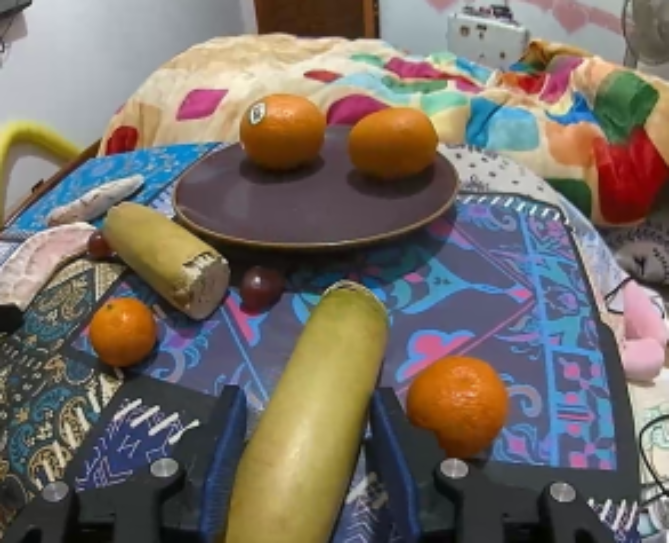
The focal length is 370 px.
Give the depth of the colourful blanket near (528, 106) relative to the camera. around 55.5 centimetres
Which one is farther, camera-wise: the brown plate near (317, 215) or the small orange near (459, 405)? the brown plate
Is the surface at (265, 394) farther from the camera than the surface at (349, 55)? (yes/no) no
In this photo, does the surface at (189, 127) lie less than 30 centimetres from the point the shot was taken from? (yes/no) no
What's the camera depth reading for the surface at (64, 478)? around 10.5 centimetres
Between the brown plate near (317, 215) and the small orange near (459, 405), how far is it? around 15.5 centimetres
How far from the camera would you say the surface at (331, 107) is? around 48.2 centimetres
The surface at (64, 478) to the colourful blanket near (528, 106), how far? around 74.6 centimetres
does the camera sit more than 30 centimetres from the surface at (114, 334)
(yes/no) no
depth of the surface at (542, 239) around 21.7 centimetres
